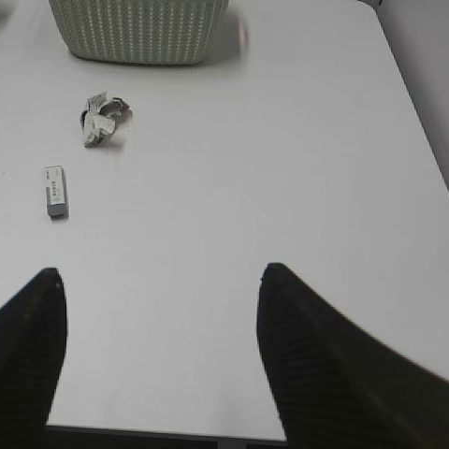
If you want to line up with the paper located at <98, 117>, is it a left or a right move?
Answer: left
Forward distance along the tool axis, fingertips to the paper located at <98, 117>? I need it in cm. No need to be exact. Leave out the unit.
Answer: 35
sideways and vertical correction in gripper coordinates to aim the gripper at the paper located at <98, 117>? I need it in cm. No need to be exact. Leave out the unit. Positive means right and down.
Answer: (-6, 3)
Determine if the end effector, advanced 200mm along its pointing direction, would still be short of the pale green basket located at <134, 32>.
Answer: Yes
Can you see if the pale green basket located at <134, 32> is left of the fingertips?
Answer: Yes
